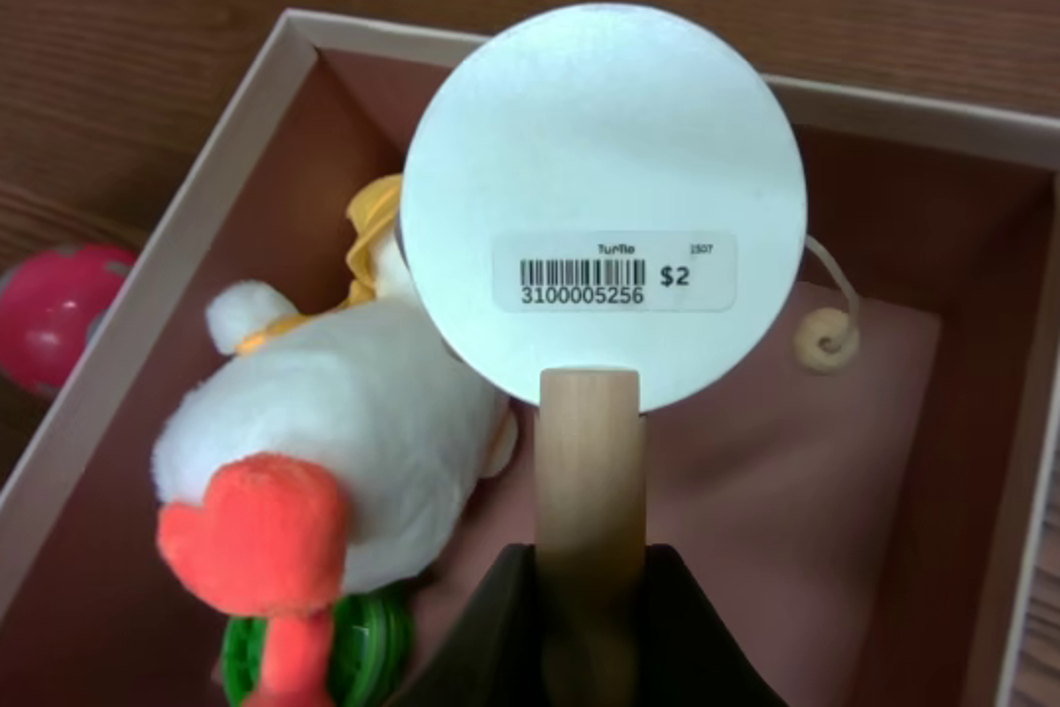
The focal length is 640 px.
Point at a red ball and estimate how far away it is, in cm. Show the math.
Pixel: (48, 300)
Edge pixels: (6, 372), (80, 247)
Apparent span = √((80 - 6)² + (372 - 247)²) = 145 px
Actual span ≈ 4.9 cm
Depth = focal length × actual span / apparent span = 640 × 4.9 / 145 = 21.6 cm
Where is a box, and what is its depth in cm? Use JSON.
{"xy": [954, 186], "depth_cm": 14.1}
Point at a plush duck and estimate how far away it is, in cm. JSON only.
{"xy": [333, 442], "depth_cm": 14.8}
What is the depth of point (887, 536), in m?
0.181
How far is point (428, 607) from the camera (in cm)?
20.0
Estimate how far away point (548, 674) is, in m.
0.085
